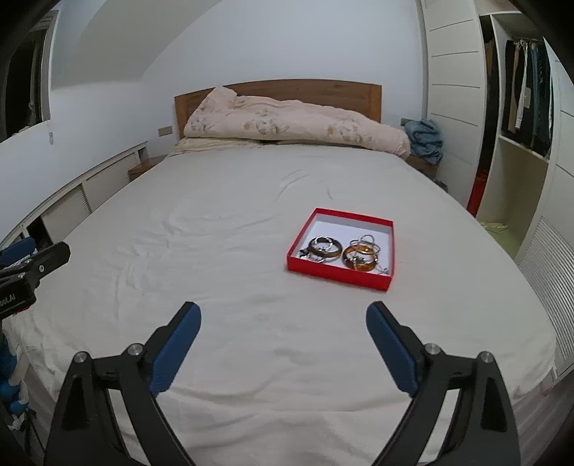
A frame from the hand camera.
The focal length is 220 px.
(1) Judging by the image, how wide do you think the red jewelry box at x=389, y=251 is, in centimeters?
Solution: 21.8 centimeters
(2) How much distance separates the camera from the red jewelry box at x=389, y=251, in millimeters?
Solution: 442 millimeters
